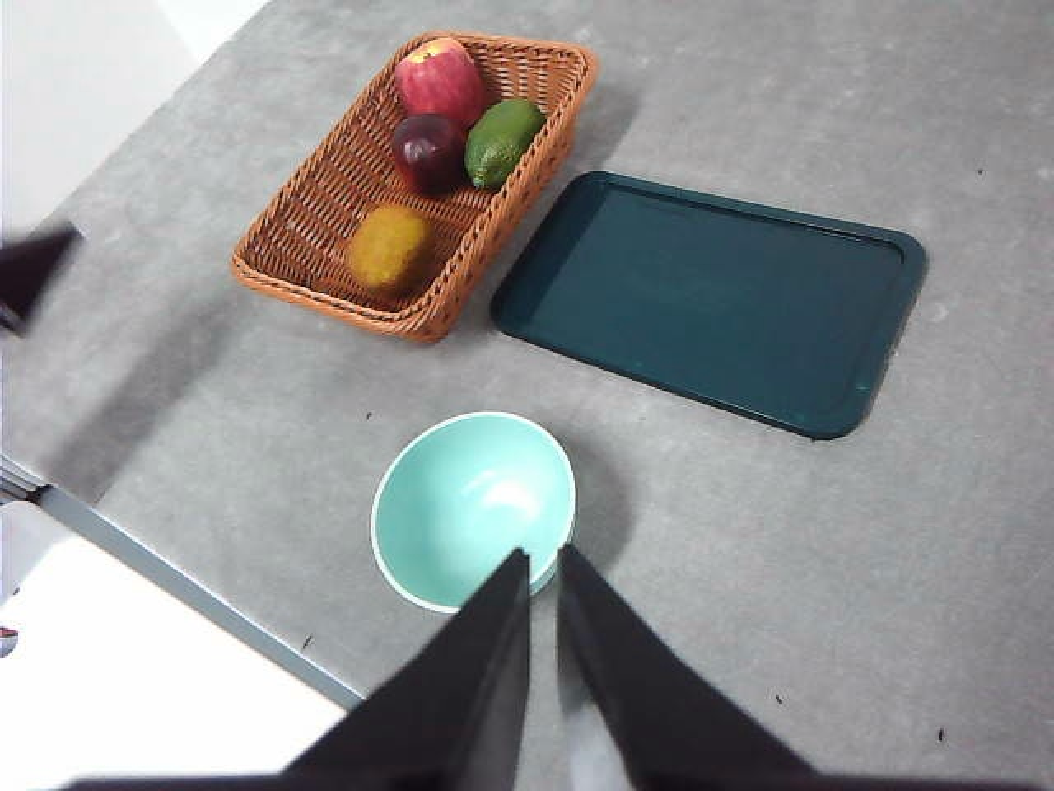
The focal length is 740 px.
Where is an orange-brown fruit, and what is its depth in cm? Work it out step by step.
Pixel: (391, 246)
Edges: (366, 291), (419, 211)
Apparent size = sqrt((419 - 366)^2 + (291 - 211)^2) = 96 px
Real size ≈ 7.1 cm
Depth = focal length * real size / apparent size = 740 * 7.1 / 96 = 54.7 cm
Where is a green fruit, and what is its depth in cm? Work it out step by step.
Pixel: (503, 142)
Edges: (471, 181), (526, 99)
Apparent size = sqrt((526 - 471)^2 + (181 - 99)^2) = 99 px
Real size ≈ 7.7 cm
Depth = focal length * real size / apparent size = 740 * 7.7 / 99 = 57.6 cm
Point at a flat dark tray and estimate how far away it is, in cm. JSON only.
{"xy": [710, 297], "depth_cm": 51.2}
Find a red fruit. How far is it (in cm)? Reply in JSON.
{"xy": [440, 78], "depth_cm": 59.9}
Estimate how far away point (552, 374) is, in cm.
51.5
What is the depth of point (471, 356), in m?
0.541
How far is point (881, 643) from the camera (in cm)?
38.0
